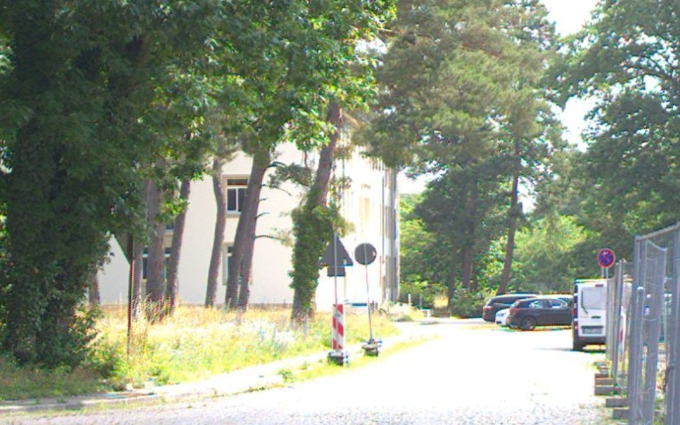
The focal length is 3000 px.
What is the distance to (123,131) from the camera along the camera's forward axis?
155 ft

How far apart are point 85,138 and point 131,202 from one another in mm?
1230

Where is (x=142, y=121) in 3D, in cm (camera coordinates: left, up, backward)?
(318, 145, -4825)

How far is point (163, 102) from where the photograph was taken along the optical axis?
1904 inches

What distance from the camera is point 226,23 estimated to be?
1779 inches

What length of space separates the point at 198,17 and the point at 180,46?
357 cm

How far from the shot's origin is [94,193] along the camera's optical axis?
4722 centimetres

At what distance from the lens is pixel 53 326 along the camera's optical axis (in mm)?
47788

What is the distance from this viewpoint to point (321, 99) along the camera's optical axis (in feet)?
153

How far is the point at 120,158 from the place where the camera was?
45.5 metres

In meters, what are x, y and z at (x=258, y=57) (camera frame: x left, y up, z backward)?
(1.34, 2.53, -49.43)

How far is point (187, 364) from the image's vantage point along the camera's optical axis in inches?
2017

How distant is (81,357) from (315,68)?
20.8 feet

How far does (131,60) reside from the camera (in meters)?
49.6

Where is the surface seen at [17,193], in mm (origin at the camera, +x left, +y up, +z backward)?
(5333, 321, -49634)
